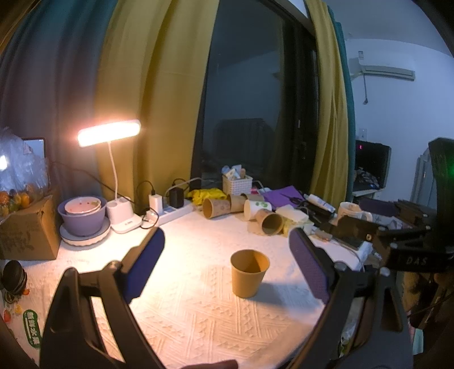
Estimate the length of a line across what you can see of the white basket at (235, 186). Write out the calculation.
Real size ≈ 11.7 cm
Edge pixels: (222, 185), (251, 185)
Size in the image = 251 - 222 = 29 px
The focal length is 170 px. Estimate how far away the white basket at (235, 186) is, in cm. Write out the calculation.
Depth = focal length × real size / size in the image = 170 × 11.7 / 29 = 68.6 cm
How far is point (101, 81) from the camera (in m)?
0.323
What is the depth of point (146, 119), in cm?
48.2
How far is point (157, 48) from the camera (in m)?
0.408
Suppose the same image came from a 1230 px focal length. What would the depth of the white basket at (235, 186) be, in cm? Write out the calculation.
Depth = focal length × real size / size in the image = 1230 × 11.7 / 29 = 496.2 cm
